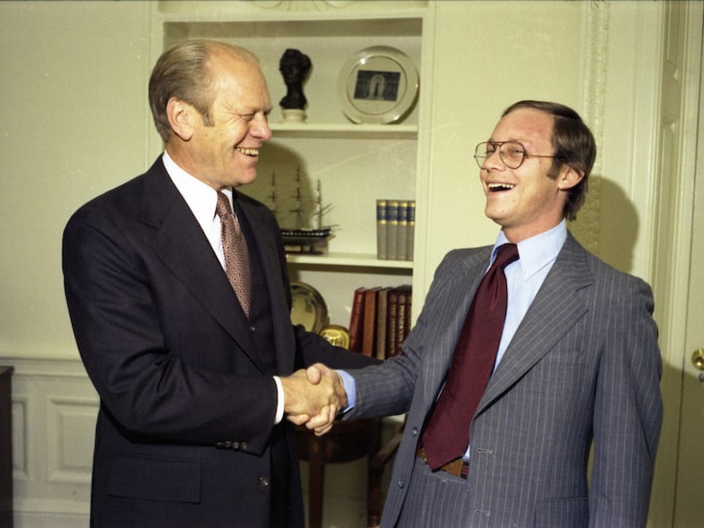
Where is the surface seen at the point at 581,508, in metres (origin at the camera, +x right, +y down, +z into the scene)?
(0.49, 0.52, 1.58)

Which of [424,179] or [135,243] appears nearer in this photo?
[135,243]

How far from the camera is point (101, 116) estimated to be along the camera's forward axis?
2.98m

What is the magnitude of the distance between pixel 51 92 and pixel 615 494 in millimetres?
2577

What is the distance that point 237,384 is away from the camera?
1.70 m

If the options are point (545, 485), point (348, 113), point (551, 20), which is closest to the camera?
point (545, 485)

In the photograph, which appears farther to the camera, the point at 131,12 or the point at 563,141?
the point at 131,12

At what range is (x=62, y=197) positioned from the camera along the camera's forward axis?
3.01 metres

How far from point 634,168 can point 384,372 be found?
1.20 meters

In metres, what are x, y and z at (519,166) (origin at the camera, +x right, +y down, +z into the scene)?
(0.39, -0.23, 1.70)

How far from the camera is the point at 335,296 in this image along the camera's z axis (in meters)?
3.31

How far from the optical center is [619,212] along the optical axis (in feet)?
8.40

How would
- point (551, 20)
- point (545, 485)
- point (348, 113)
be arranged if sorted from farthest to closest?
point (348, 113) → point (551, 20) → point (545, 485)

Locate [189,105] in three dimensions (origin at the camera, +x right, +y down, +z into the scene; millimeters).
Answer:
(-411, -403, 1875)

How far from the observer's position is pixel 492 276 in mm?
1719

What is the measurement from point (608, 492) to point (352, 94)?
2068 mm

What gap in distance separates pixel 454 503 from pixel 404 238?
152cm

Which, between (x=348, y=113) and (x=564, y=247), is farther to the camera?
(x=348, y=113)

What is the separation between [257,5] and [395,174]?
91 cm

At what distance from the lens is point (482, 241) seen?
2.75 meters

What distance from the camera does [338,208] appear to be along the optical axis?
3286mm

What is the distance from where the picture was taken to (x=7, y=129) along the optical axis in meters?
3.03

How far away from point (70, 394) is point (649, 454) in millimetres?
2376
